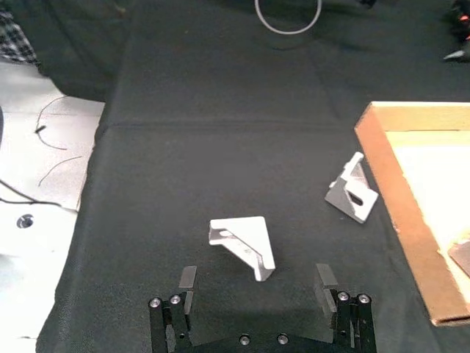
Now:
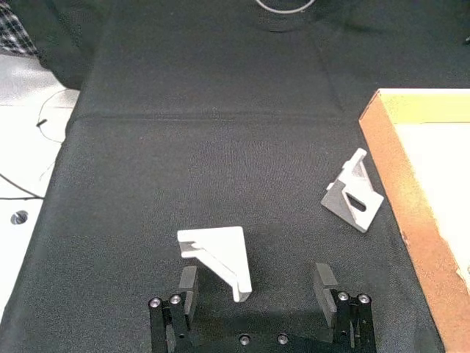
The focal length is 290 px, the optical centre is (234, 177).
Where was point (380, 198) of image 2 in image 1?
[374, 194]
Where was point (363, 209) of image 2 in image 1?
[361, 204]
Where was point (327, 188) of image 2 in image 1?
[330, 186]
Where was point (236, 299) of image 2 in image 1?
[258, 278]
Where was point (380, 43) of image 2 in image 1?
[370, 60]
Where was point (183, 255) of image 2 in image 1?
[211, 243]
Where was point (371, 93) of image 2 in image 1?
[364, 104]
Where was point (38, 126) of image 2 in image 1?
[37, 133]
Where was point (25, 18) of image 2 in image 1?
[27, 27]
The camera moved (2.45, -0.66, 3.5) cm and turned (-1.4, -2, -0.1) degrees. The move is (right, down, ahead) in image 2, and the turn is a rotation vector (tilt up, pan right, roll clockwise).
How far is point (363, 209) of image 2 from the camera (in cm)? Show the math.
Match in image 1: (361, 204)
Lens distortion: small
Corrected for the turn = (361, 204) rotated by (1.4, 2, 0.1) degrees = (373, 197)
Disparity in y = 197 - 209 = -12 px
Pixels from centre = 197 - 177 = 20 px
Depth = (focal length * move down - pixels from centre * move ahead) / disparity = (290 * (-0.66) - 20 * 3.5) / (-12) = (-191.4 - 70) / (-12) = -261.4 / (-12) = 21.8 cm
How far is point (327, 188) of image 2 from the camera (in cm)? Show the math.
Match in image 1: (330, 186)
Lens distortion: small
Corrected for the turn = (330, 186) rotated by (1.4, 2, 0.1) degrees = (341, 179)
Disparity in x = 341 - 327 = 14 px
Pixels from centre = 341 - 234 = 107 px
Depth = (focal length * move right - pixels from centre * move ahead) / disparity = (290 * 2.45 - 107 * 3.5) / 14 = (710.5 - 374.5) / 14 = 336 / 14 = 24.0 cm
